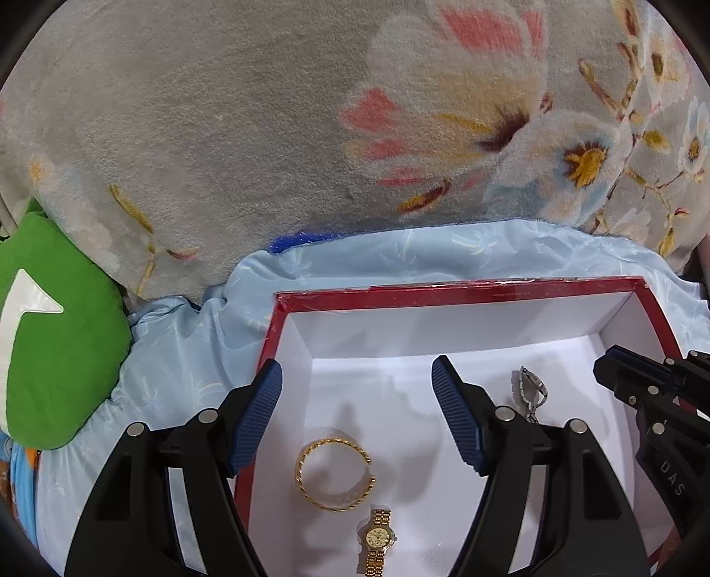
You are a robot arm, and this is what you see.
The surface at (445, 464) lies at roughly 16.6 cm from the camera.
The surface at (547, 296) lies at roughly 16.6 cm from the camera.
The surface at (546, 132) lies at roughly 17.6 cm from the camera.
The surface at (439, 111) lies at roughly 17.0 cm from the camera.
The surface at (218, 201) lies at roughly 21.9 cm from the camera.
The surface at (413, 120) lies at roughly 17.8 cm from the camera.
